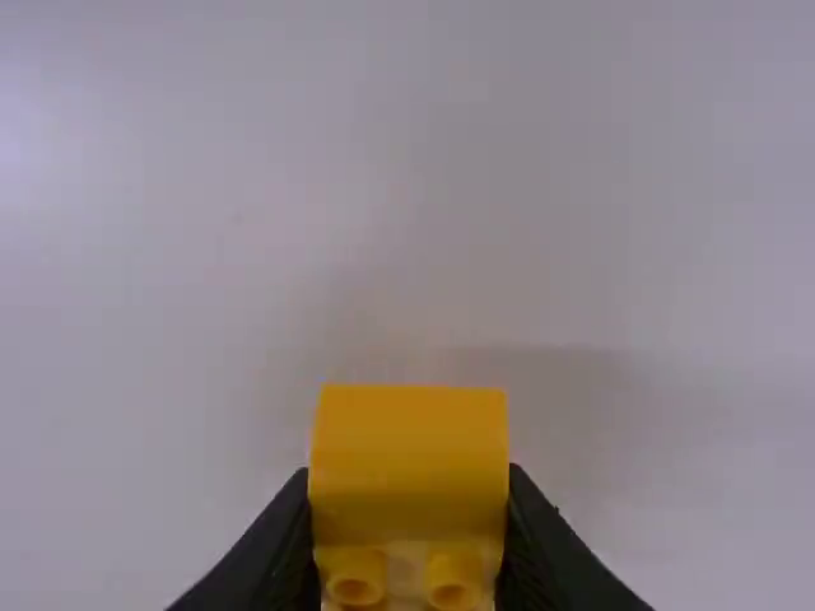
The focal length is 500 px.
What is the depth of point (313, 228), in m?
0.103
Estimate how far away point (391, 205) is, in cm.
10.1
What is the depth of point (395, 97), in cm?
9.4
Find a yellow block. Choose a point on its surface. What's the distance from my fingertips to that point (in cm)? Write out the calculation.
Where the fingertips would meet: pixel (412, 494), depth ≈ 9.5 cm
Yellow block: pixel (409, 477), depth ≈ 7.8 cm
Ahead = object depth - fingertip depth = 7.8 - 9.5 = -1.7 cm
Right of the fingertips ≈ -0.1 cm
Down from the fingertips ≈ -0.9 cm
Straight-line distance = √(ahead² + right² + down²) = √((-1.7)² + (-0.1)² + (-0.9)²) = 1.9 cm
